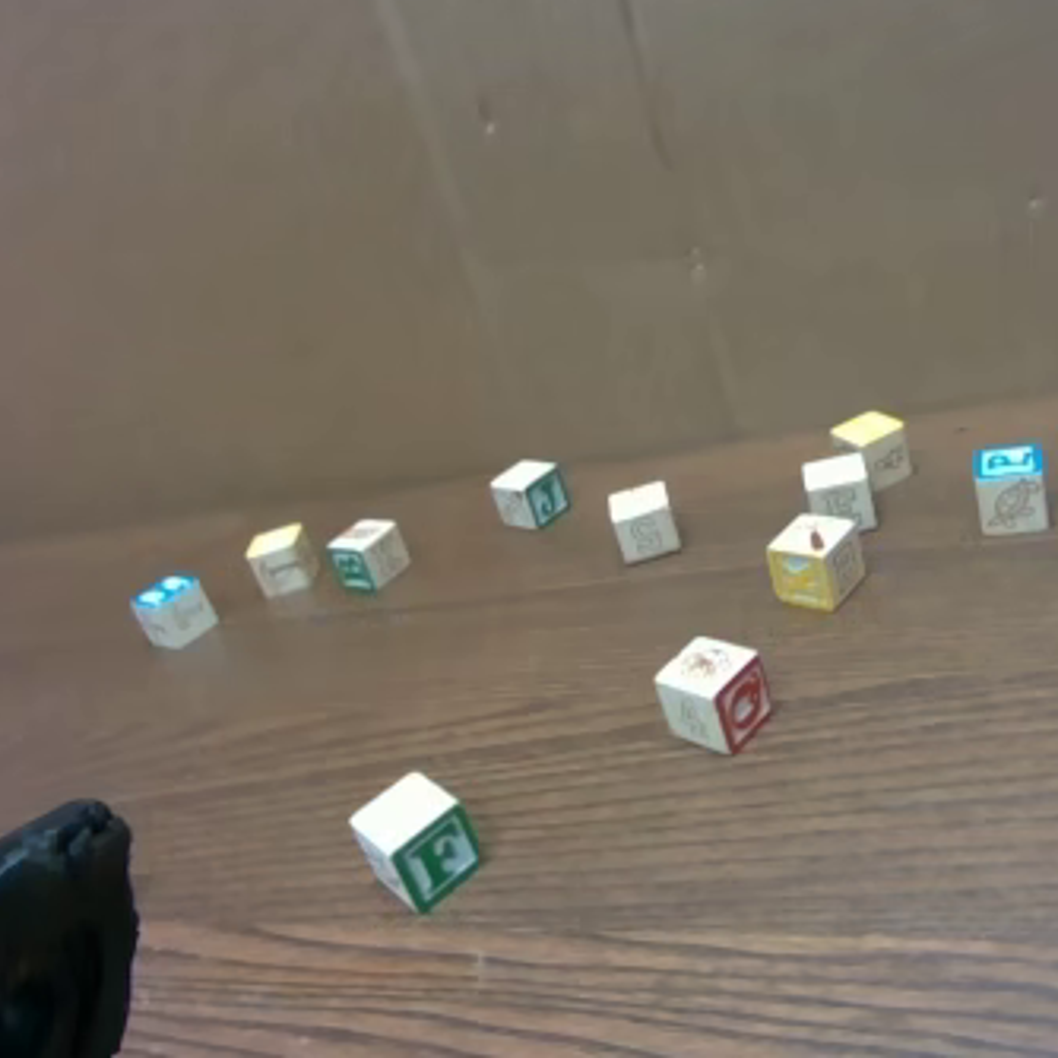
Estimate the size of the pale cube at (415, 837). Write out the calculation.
Physical span ≈ 4.2 cm
Edge pixels: (382, 792), (454, 889)
Span in pixels = √((454 − 382)² + (889 − 792)²) = 121 px
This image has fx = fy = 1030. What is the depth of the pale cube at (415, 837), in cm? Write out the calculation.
Depth = focal length × physical span / span in pixels = 1030 × 4.2 / 121 = 35.8 cm
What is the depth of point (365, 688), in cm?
49.9
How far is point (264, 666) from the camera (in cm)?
54.7
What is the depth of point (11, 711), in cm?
57.7
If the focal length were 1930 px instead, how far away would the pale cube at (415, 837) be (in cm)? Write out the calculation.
Depth = focal length × physical span / span in pixels = 1930 × 4.2 / 121 = 67.0 cm
